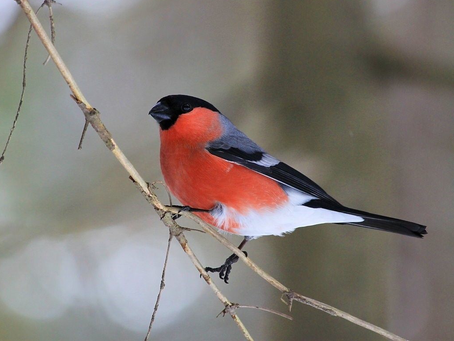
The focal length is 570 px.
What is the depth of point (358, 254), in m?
0.419
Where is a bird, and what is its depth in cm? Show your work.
Location: (244, 179)
Opposite edges: (148, 113), (422, 236)
Span in pixels = √((422 − 148)² + (236 − 113)²) = 300 px
Actual span ≈ 17.4 cm
Depth = focal length × actual span / span in pixels = 570 × 17.4 / 300 = 33.1 cm
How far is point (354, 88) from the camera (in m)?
0.434
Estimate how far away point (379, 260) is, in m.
0.413
